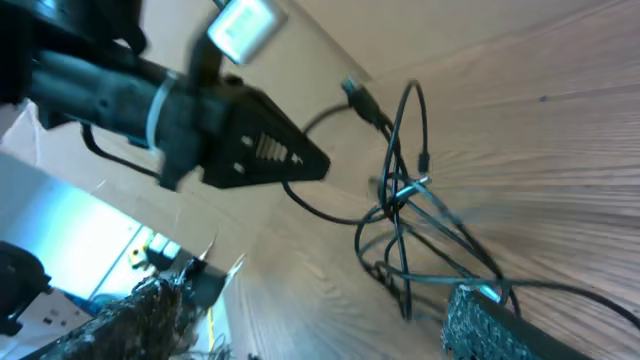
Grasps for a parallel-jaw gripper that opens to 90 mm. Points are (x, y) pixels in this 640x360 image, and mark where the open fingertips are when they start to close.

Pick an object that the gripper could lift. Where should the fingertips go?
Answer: [[475, 261], [518, 304]]

